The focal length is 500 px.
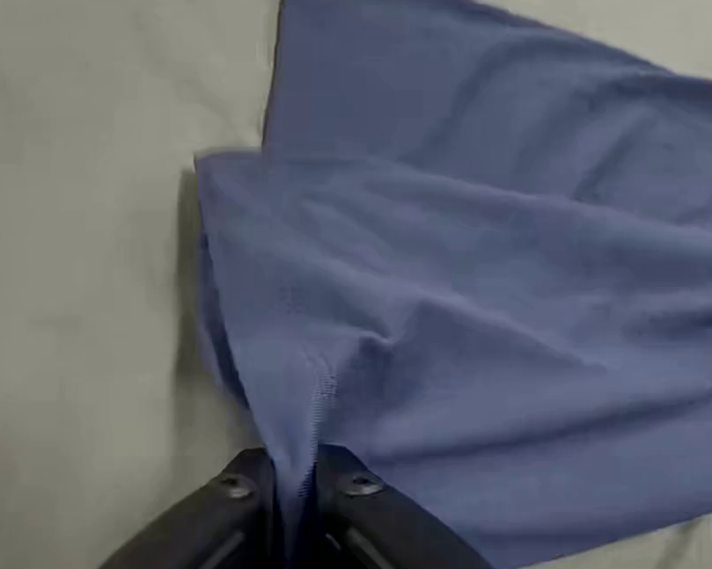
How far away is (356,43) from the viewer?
22.5 centimetres

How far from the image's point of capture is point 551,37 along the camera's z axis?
261 mm

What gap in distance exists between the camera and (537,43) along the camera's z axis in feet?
0.84

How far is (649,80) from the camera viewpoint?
270 millimetres

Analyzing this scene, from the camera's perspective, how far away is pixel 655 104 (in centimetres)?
27.2
